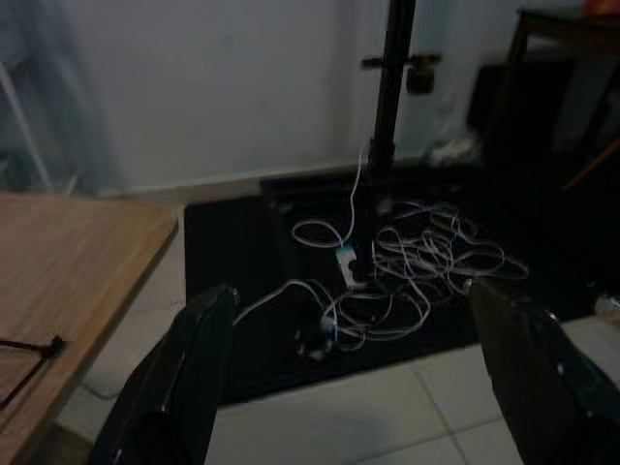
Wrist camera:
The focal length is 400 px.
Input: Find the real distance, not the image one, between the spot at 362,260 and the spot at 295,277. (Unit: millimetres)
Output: 274 millimetres
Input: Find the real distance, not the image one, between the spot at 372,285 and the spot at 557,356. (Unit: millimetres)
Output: 1081 millimetres
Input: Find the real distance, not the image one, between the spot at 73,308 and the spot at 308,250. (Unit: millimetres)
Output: 1013 millimetres
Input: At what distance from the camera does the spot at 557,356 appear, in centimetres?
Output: 7.5 centimetres
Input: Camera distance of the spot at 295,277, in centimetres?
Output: 102.9 centimetres
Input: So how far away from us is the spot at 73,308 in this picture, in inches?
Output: 10.2 inches
